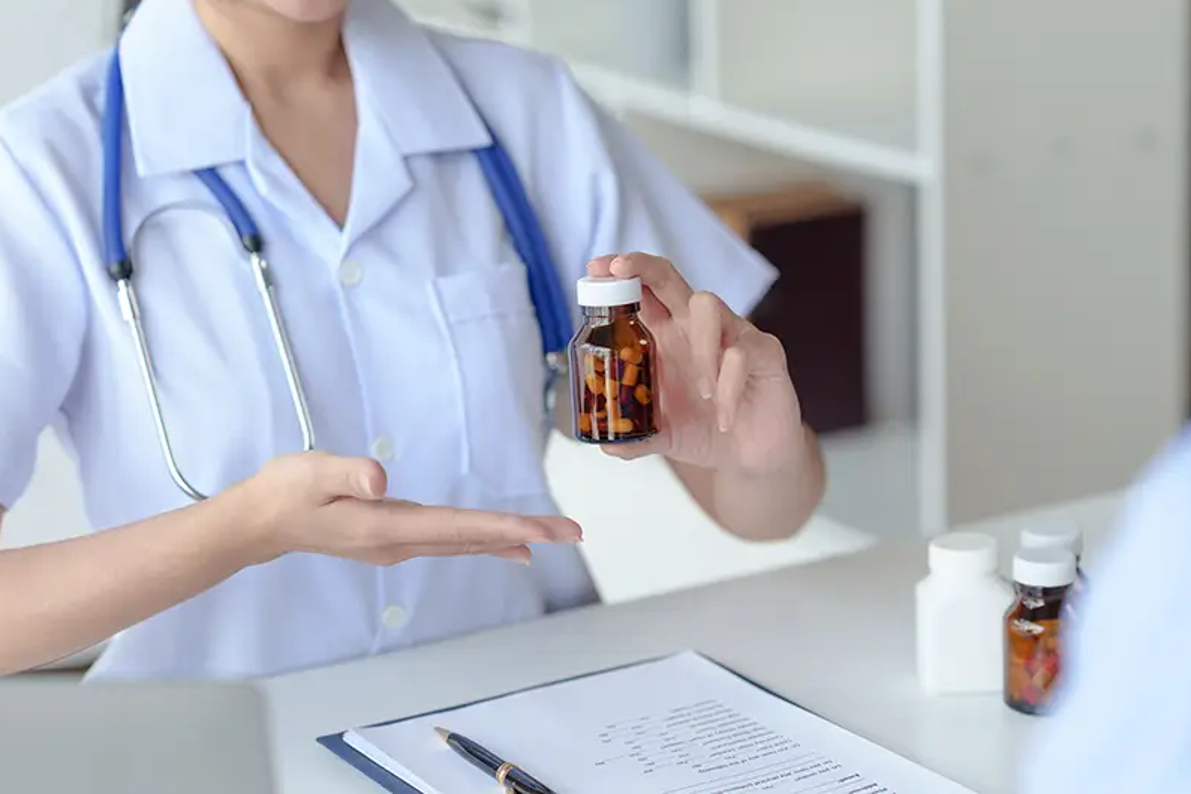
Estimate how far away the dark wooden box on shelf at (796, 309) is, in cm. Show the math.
Opposite edges: (768, 189), (859, 427)
Real size: about 23.8 cm
Size in the image = sqrt((859 - 768)^2 + (427 - 189)^2) = 255 px
Focal length: about 3300 px
Distance from the camera = focal length * real size / size in the image = 3300 * 23.8 / 255 = 308.0 cm
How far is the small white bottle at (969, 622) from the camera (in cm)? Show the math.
Opposite edges: (963, 531), (963, 693)
Real size: about 8.5 cm
Size in the image = 693 - 531 = 162 px
Distance from the camera = focal length * real size / size in the image = 3300 * 8.5 / 162 = 173.1 cm
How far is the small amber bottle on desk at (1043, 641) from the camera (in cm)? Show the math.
Opposite edges: (1049, 546), (1022, 713)
Real size: about 8.5 cm
Size in the image = sqrt((1049 - 1022)^2 + (713 - 546)^2) = 169 px
Distance from the camera = focal length * real size / size in the image = 3300 * 8.5 / 169 = 166.0 cm
